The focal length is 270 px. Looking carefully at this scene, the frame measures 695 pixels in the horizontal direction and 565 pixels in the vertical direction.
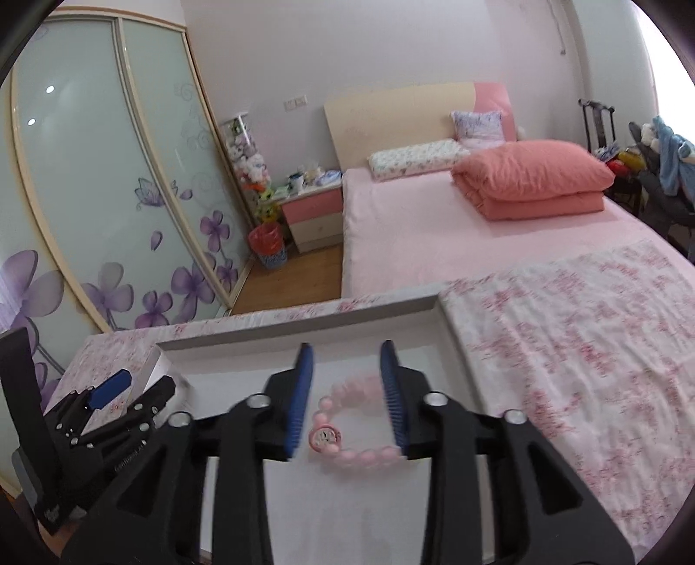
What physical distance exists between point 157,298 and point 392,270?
1116mm

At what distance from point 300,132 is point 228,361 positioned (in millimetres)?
1995

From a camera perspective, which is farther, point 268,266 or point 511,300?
point 268,266

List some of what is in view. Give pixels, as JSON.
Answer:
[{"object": "bracelet", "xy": [352, 428]}]

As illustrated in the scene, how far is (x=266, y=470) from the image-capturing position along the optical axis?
157mm

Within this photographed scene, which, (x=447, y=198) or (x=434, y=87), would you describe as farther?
(x=434, y=87)

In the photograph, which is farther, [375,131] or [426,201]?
[375,131]

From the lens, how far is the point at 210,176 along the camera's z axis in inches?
65.18

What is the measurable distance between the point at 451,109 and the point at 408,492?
2176mm

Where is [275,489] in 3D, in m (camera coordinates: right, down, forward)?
(-0.051, 0.147, 0.143)

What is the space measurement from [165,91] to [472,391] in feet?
6.762

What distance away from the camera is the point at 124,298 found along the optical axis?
34.45 inches

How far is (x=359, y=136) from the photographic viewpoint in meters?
1.762

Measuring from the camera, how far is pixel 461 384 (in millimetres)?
169

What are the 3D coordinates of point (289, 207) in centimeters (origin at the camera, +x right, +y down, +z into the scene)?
(-41.2, -52.6, 181.9)

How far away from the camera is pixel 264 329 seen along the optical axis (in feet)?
0.808

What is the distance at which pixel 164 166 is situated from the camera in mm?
1173

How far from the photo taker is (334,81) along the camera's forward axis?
157.4 centimetres
